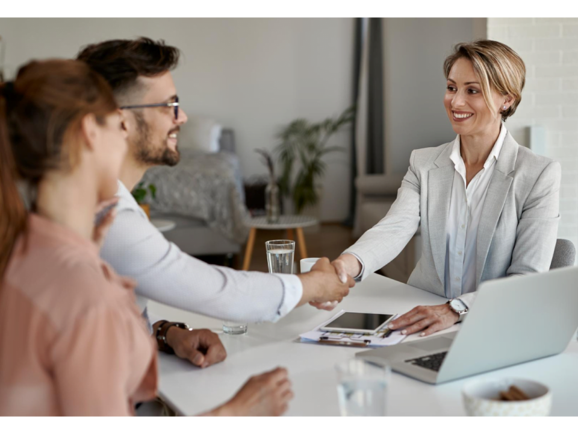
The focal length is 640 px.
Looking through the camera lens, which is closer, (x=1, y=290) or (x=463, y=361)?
(x=1, y=290)

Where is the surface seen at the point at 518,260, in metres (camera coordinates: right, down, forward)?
(0.63, 0.12, 1.74)

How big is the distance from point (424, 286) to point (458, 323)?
442mm

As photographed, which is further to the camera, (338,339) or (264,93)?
(264,93)

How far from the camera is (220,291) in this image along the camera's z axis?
1.20m

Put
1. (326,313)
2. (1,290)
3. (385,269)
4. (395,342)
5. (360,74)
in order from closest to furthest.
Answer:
(1,290)
(395,342)
(326,313)
(385,269)
(360,74)

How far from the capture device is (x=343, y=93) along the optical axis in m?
7.38

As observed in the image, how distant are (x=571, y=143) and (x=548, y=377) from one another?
283 centimetres

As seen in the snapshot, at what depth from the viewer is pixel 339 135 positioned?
740 cm

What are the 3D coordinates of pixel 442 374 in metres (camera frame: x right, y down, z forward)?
(0.26, 0.26, 1.06)

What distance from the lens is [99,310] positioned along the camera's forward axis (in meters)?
0.77

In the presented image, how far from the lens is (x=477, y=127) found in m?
1.95

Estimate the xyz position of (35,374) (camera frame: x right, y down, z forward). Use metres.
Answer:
(-0.31, 0.19, 0.79)

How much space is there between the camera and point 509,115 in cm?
206

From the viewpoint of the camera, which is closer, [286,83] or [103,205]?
[103,205]

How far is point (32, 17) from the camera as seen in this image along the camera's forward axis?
7.43 meters

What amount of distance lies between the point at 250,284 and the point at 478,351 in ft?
1.44

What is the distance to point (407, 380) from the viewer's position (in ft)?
3.62

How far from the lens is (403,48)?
5.14 m

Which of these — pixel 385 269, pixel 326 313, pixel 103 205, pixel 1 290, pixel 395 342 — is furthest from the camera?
pixel 385 269

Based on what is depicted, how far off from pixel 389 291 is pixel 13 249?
1.15 meters

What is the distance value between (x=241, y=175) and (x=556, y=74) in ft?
13.9

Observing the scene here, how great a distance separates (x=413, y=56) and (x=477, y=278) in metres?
3.58
